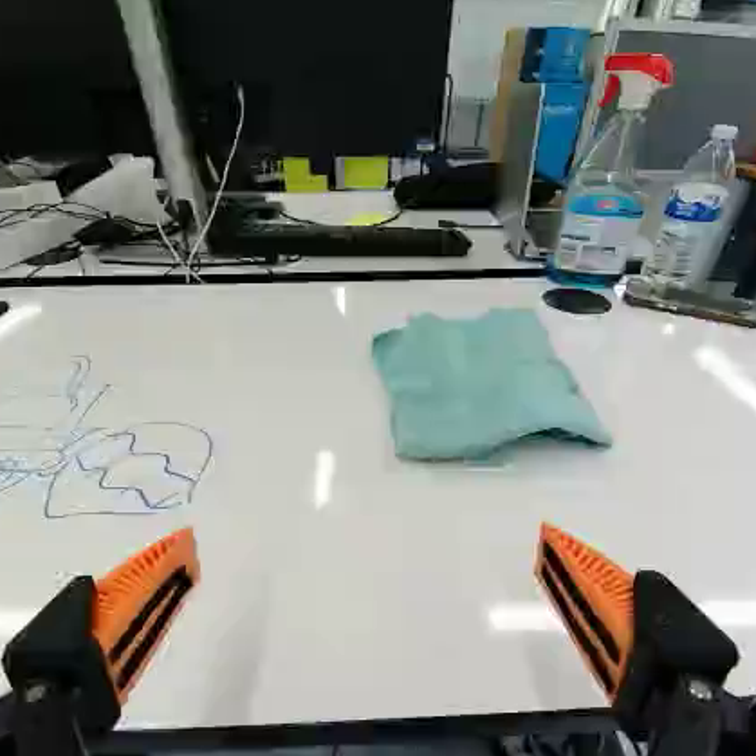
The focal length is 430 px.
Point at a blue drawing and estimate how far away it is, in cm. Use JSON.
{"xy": [2, 466], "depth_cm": 34.9}
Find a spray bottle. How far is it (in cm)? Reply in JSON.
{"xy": [603, 222], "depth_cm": 57.8}
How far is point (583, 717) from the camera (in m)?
0.214
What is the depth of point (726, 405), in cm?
41.6
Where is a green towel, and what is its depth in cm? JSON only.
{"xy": [484, 383], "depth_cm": 40.3}
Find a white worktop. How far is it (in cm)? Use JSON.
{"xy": [309, 617], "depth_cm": 25.0}
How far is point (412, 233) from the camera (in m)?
0.751
